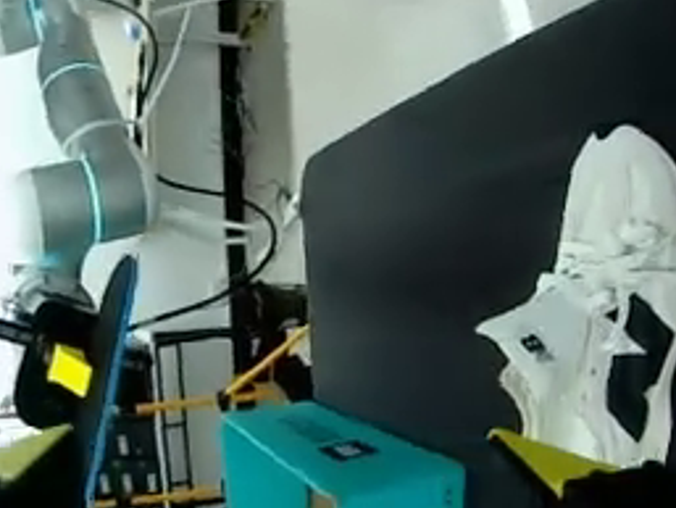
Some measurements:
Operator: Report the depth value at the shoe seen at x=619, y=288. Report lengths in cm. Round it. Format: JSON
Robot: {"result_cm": 31}
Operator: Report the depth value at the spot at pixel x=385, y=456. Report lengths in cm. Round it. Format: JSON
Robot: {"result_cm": 60}
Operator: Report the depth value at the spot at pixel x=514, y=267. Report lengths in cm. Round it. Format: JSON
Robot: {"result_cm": 50}
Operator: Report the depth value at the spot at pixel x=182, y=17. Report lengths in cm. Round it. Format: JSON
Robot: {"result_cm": 330}
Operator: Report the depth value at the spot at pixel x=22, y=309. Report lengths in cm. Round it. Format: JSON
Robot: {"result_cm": 43}
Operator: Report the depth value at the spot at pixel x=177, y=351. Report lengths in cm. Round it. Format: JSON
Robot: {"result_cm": 321}
